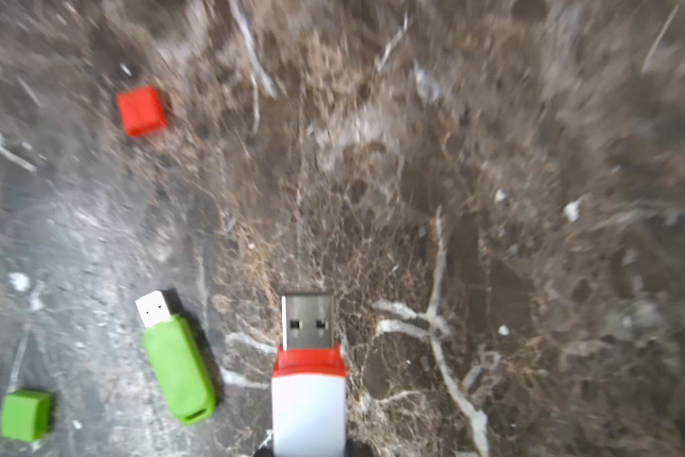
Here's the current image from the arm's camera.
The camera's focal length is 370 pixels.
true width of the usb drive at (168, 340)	2 centimeters
